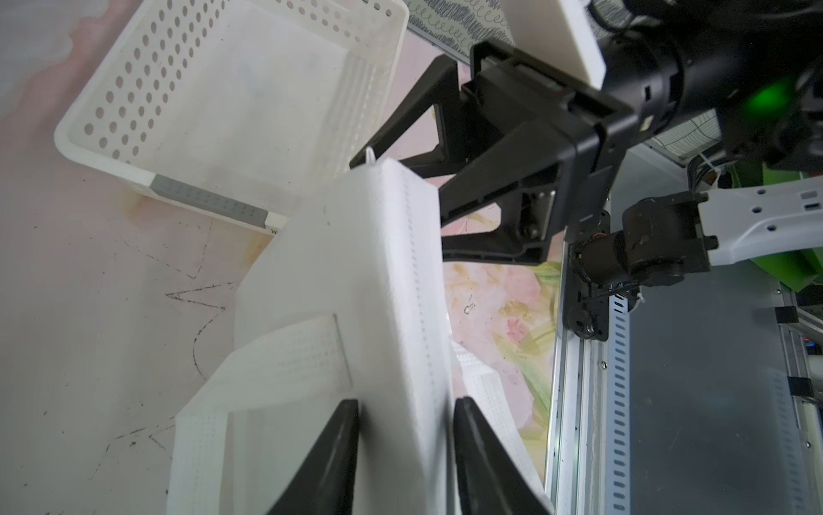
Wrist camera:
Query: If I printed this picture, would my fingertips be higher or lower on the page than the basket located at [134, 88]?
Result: lower
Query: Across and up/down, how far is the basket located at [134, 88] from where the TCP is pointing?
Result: 23.3cm left; 9.3cm up
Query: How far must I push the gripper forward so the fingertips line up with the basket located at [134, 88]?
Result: 21.7cm
